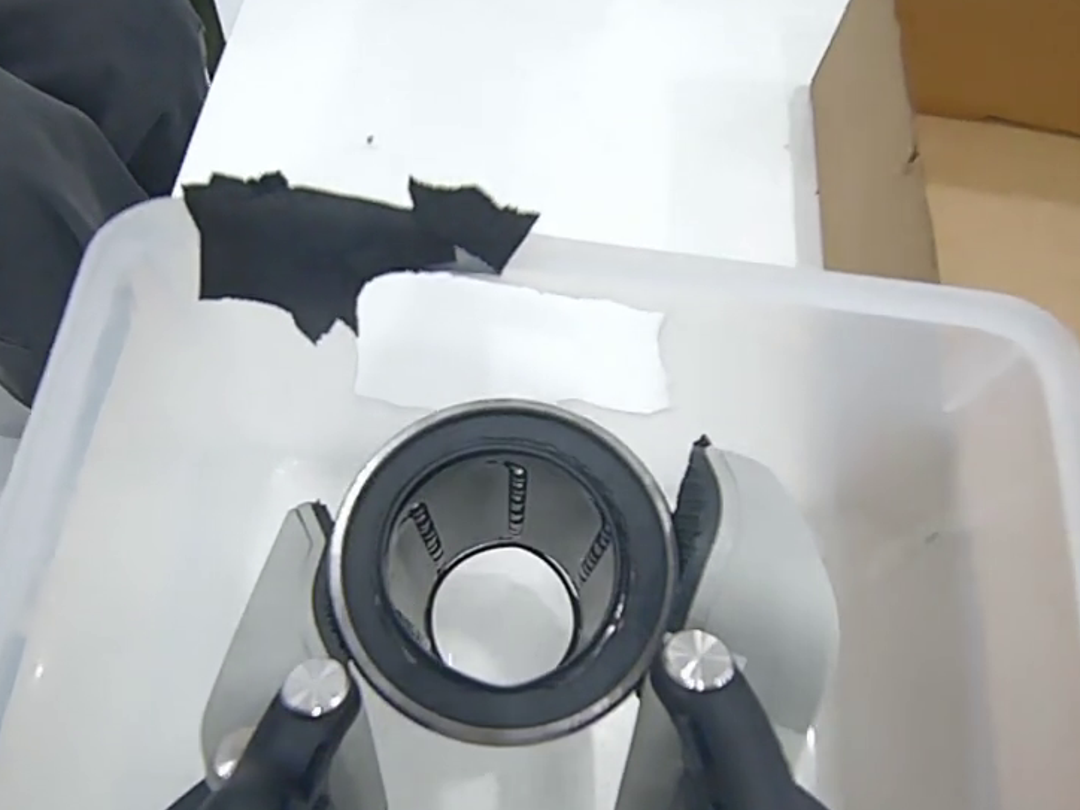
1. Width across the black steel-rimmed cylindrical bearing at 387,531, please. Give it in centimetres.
My estimate is 5.0 centimeters.
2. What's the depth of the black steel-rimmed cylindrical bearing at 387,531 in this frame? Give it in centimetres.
Estimated at 10.6 centimeters.
